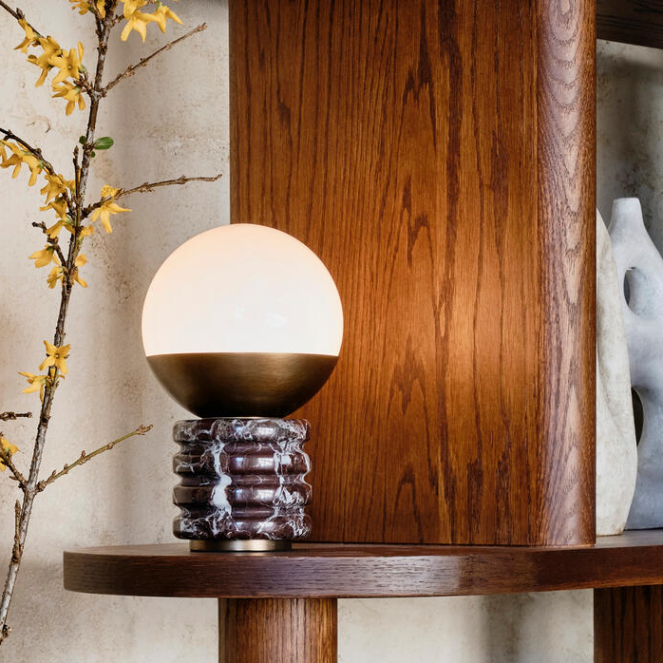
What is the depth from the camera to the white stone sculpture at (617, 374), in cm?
256.0
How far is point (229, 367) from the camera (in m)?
2.192
